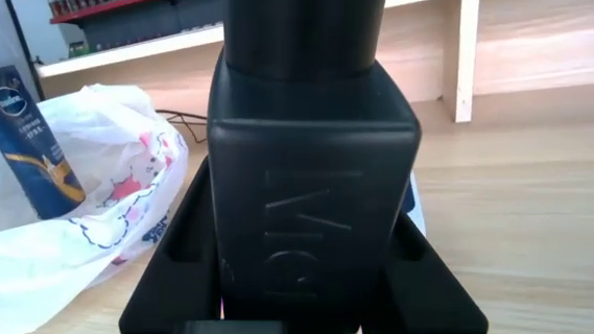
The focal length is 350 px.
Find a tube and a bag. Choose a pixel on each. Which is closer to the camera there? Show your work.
Tube: at (25, 141), depth ~ 36.6 cm
Bag: at (82, 224), depth ~ 30.5 cm
Compare the depths: 30.5 < 36.6
Answer: bag
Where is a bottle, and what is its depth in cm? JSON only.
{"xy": [312, 193], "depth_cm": 6.2}
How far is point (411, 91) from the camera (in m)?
0.54
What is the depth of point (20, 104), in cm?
37.7
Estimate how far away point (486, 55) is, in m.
0.47
